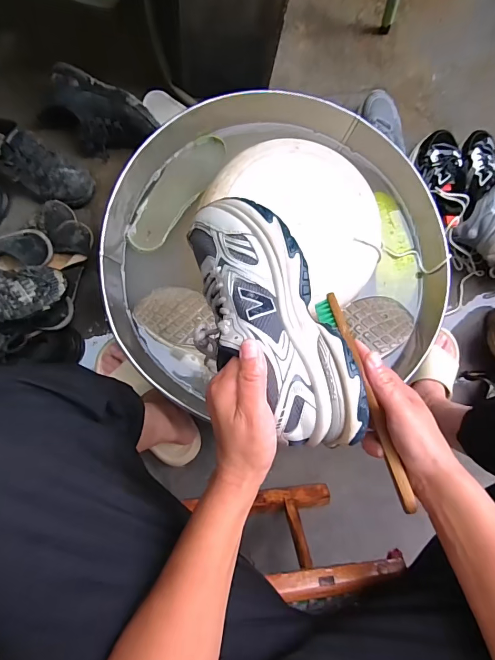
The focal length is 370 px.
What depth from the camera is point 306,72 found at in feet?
2.93

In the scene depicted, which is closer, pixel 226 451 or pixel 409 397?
pixel 226 451

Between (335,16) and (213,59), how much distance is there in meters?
0.34

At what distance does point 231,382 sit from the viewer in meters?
0.30

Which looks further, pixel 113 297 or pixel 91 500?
pixel 113 297

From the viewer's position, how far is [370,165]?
73.1 centimetres

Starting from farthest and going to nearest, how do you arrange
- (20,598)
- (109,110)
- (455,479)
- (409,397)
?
(109,110) → (409,397) → (455,479) → (20,598)

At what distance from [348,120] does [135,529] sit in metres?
0.74

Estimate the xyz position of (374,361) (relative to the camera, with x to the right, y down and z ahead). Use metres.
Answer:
(0.118, 0.029, 0.347)

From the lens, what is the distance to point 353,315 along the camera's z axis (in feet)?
2.24

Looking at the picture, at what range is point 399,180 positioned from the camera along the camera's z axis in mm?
717

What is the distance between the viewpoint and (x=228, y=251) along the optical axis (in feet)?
1.20

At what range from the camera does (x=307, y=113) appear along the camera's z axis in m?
0.70

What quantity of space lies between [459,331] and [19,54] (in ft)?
3.79

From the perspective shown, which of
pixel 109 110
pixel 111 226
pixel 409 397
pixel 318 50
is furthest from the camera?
pixel 318 50

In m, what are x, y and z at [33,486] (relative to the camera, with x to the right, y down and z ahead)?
(-0.162, 0.119, 0.284)

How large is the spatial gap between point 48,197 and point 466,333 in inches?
36.91

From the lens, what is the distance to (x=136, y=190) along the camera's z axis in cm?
65.0

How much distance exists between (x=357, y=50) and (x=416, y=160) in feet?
1.07

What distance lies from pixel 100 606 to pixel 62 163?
2.497 feet

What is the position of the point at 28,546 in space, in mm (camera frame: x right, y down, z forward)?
(-159, 157, 272)

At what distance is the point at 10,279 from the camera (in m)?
0.63
